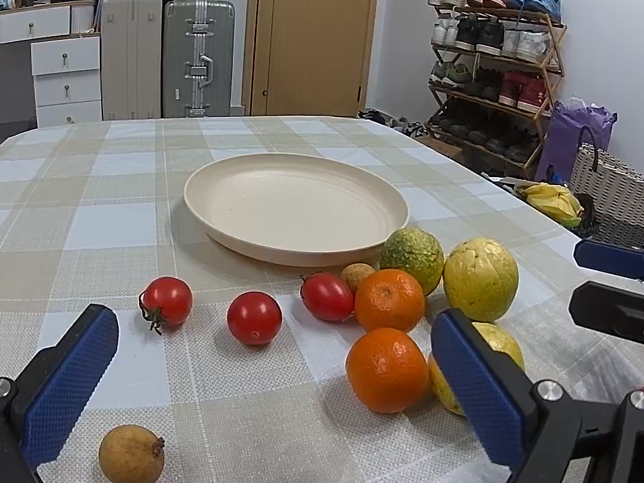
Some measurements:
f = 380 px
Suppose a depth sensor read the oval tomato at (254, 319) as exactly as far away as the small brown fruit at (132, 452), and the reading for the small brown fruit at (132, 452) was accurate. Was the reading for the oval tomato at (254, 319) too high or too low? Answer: Too low
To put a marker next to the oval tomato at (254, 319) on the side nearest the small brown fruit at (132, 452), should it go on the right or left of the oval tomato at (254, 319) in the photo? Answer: Left
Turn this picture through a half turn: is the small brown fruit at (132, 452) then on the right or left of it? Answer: Right
